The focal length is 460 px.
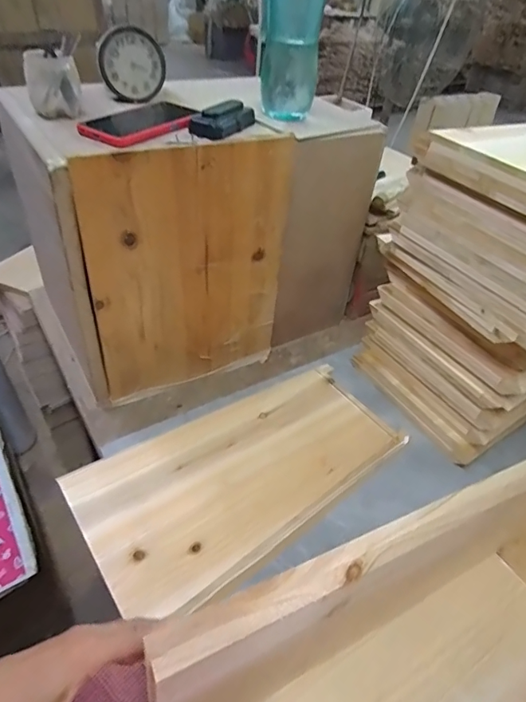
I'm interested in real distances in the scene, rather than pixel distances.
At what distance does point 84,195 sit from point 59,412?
0.849 m

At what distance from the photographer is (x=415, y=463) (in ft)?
2.130

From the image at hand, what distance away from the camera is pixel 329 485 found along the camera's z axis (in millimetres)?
610

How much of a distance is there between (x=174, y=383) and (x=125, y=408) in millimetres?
89

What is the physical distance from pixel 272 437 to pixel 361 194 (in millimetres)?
402

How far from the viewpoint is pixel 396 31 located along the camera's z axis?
65.02 inches

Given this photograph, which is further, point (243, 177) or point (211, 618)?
point (243, 177)

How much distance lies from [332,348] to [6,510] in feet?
2.201

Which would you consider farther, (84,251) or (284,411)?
(284,411)

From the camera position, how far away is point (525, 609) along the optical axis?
497 mm

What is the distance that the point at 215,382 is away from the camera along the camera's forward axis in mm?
775

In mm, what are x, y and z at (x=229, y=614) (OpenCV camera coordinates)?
(-20, 157, 273)

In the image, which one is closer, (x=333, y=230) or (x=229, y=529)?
(x=229, y=529)

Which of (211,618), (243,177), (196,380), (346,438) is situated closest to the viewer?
(211,618)

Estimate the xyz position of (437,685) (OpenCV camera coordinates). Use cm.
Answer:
(17.0, 32.6, 44.5)

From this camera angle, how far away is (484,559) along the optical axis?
0.537 metres

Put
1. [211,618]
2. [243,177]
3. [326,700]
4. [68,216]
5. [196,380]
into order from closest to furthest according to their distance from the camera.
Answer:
[211,618]
[326,700]
[68,216]
[243,177]
[196,380]

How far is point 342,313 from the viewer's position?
0.899m

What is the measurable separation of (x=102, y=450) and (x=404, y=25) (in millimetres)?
1808

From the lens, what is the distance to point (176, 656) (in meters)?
0.255

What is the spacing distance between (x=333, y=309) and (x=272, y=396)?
0.240 m

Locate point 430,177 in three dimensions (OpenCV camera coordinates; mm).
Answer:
(200, -207, 545)

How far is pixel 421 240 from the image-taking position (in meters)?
0.587
